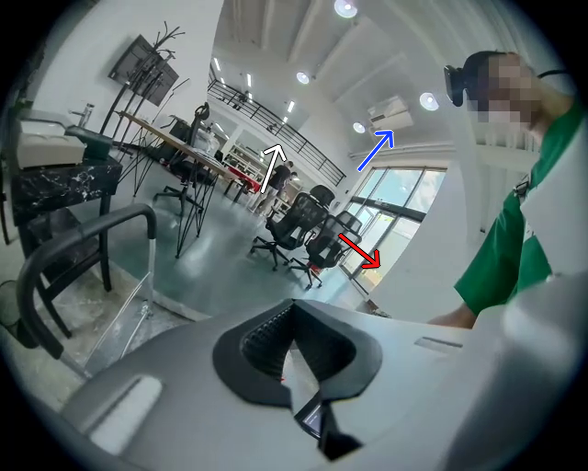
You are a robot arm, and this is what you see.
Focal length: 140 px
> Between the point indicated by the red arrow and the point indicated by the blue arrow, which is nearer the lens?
the point indicated by the red arrow
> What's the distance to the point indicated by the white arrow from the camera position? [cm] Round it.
roughly 534 cm
